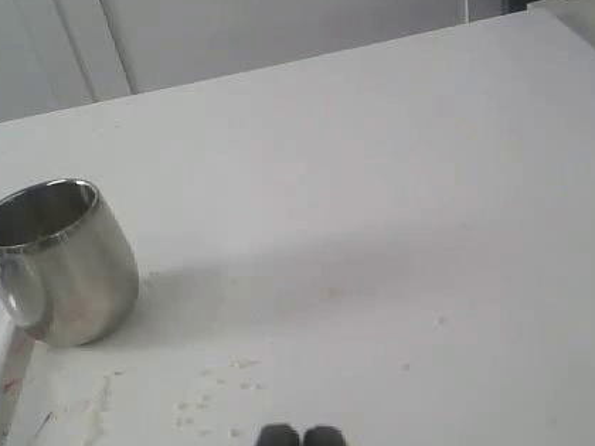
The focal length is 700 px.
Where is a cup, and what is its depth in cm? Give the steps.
Pixel: (58, 258)
Endpoints: (23, 188), (98, 338)
Apparent size = √((98 - 23)² + (338 - 188)²) = 168 px
Actual size ≈ 9.7 cm
Distance = focal length × actual size / apparent size = 700 × 9.7 / 168 = 40.4 cm
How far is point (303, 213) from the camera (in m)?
0.50
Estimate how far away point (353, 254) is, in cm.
44.7
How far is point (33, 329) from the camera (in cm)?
41.2
